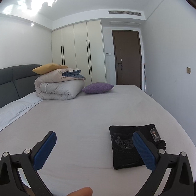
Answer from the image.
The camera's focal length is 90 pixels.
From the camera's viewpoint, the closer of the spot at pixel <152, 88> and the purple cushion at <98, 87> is the purple cushion at <98, 87>.
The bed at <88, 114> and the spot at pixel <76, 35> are eight feet apart.
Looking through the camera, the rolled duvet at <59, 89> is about three feet away.
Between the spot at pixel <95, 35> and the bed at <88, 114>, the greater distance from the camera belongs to the spot at pixel <95, 35>.
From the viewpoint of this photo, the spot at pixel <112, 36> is eight feet away.
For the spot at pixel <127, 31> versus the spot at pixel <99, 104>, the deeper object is the spot at pixel <127, 31>.
